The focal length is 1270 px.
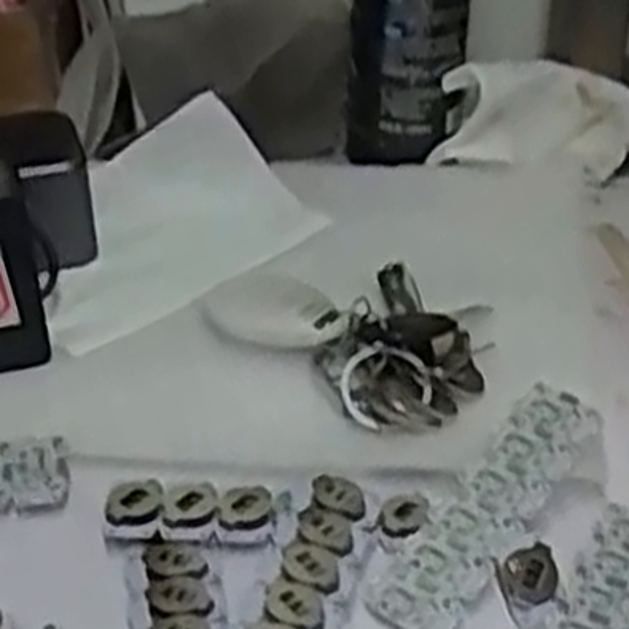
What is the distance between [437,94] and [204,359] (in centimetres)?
19.6

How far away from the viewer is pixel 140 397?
0.478 metres

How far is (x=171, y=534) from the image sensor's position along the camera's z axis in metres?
0.419

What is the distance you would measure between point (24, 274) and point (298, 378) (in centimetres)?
10.7

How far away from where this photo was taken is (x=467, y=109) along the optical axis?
0.615 metres

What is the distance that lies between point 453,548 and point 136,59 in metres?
0.307

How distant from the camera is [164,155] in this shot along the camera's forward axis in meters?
0.590

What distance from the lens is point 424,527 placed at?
1.363 ft

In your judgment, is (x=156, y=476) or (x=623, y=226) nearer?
(x=156, y=476)

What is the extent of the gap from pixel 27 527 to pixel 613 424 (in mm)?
215

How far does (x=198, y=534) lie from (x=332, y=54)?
11.76 inches

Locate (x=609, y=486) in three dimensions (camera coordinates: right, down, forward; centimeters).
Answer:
(10.4, 6.1, 43.9)

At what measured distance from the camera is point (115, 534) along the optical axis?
420 mm

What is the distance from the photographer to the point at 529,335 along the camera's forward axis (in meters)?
0.511

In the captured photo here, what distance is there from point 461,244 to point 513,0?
0.455ft

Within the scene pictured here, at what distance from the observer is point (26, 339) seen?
48.2 centimetres

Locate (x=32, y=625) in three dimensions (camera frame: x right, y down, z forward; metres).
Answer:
(-0.085, 0.094, 0.388)

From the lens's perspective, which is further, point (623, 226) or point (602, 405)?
point (623, 226)

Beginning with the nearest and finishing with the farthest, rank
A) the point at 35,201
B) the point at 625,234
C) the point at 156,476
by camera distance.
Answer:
the point at 156,476 < the point at 35,201 < the point at 625,234

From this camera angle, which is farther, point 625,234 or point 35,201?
point 625,234

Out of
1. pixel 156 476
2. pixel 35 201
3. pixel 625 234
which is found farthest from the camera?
pixel 625 234

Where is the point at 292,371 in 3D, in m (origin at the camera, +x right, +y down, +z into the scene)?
(-0.008, 0.022, 0.482)

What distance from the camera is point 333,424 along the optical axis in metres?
0.457
